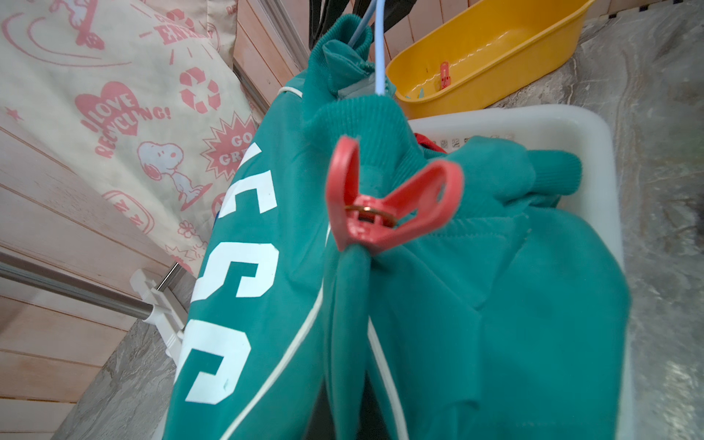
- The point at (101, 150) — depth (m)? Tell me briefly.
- The point at (101, 150) has a depth from the camera of 0.156 meters.
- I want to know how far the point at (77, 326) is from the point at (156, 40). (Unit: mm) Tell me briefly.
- A string stretched from the point at (77, 326) to the point at (156, 40) would measure 567 millimeters.
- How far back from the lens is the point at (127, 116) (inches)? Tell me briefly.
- From where the picture was taken, the point at (127, 116) is about 6.6 inches away.
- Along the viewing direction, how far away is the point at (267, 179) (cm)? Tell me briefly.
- The point at (267, 179) appears at a camera distance of 16.6 centimeters.
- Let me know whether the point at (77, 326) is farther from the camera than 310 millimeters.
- Yep
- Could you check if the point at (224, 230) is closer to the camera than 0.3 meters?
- Yep
